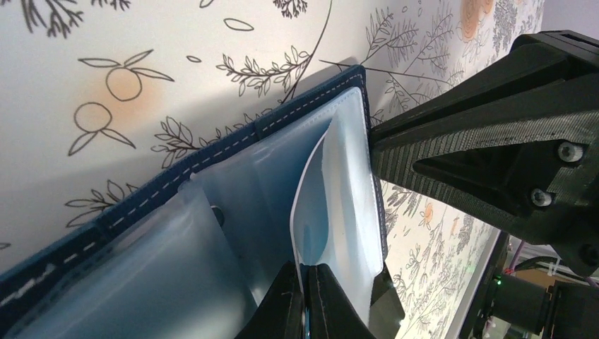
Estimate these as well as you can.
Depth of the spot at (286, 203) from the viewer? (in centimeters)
9.5
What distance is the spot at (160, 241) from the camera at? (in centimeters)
6.5
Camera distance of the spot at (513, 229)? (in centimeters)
12.4
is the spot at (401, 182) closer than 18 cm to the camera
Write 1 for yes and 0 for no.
1
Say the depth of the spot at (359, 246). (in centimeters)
13.5
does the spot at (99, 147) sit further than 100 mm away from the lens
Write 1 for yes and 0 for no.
0
